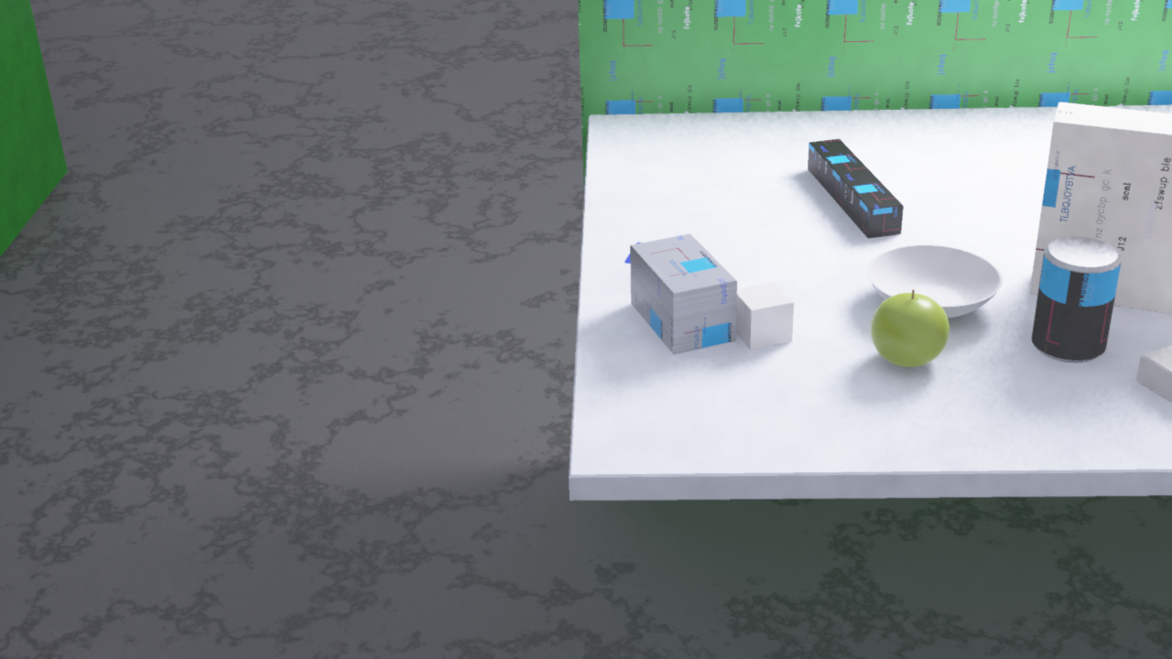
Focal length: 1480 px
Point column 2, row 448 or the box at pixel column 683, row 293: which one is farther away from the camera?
As for point column 2, row 448 and the box at pixel column 683, row 293, the farther away is point column 2, row 448.
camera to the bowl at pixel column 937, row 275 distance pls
Measured from the camera, the bowl at pixel column 937, row 275 is 5.4 feet away.
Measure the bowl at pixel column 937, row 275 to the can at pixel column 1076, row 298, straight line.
A straight line from the bowl at pixel column 937, row 275 to the can at pixel column 1076, row 298 would be 0.7 feet long.
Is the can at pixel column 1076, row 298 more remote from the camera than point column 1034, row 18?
no
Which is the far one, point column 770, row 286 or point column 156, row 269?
Of point column 770, row 286 and point column 156, row 269, the more remote from the camera is point column 156, row 269.
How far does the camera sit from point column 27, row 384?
The camera's distance to point column 27, row 384 comes out to 8.8 feet.
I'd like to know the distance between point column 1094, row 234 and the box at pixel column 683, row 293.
Taking depth into account, point column 1094, row 234 and the box at pixel column 683, row 293 are 1.5 feet apart.
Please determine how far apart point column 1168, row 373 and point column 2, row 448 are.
Point column 1168, row 373 and point column 2, row 448 are 6.2 feet apart.
